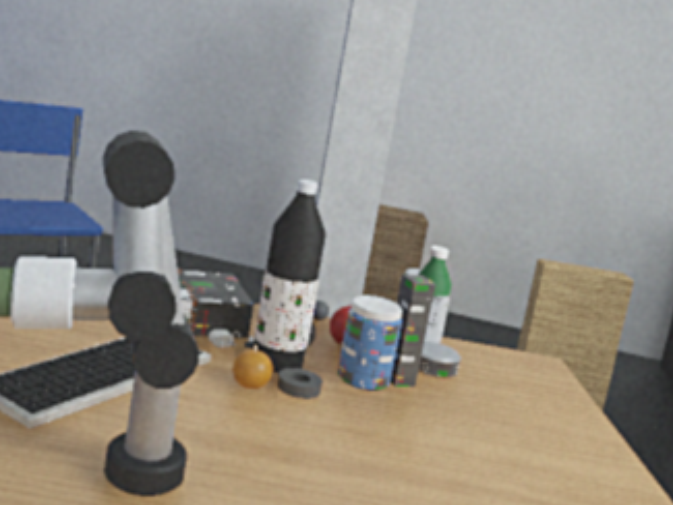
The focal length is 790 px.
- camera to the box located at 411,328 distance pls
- 4.3 ft
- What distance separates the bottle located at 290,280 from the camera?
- 4.1 ft
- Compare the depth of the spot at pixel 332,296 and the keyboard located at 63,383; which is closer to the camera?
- the keyboard located at 63,383
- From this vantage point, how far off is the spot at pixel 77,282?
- 2.7 ft
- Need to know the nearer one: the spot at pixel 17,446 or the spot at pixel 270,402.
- the spot at pixel 17,446
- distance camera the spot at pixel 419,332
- 4.3 ft
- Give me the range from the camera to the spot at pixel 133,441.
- 2.9 ft
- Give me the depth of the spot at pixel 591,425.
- 4.4 ft
